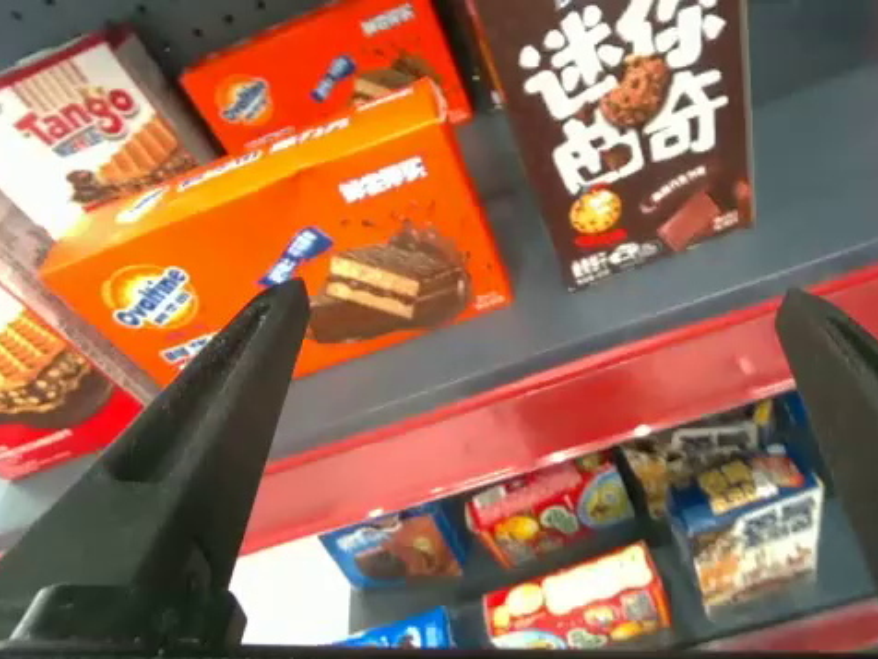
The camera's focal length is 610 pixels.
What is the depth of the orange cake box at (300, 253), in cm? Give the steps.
Actual span ~ 17.5 cm
Edge pixels: (99, 329), (472, 189)
Span in pixels = sqrt((472 - 99)**2 + (329 - 189)**2) = 398 px
Distance = focal length * actual span / span in pixels = 610 * 17.5 / 398 = 26.8 cm
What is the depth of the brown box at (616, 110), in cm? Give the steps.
Actual span ~ 9.1 cm
Edge pixels: (519, 146), (744, 65)
Span in pixels = sqrt((744 - 519)**2 + (146 - 65)**2) = 239 px
Distance = focal length * actual span / span in pixels = 610 * 9.1 / 239 = 23.2 cm
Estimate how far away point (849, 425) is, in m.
0.097
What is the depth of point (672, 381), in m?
0.258
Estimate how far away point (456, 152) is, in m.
0.238
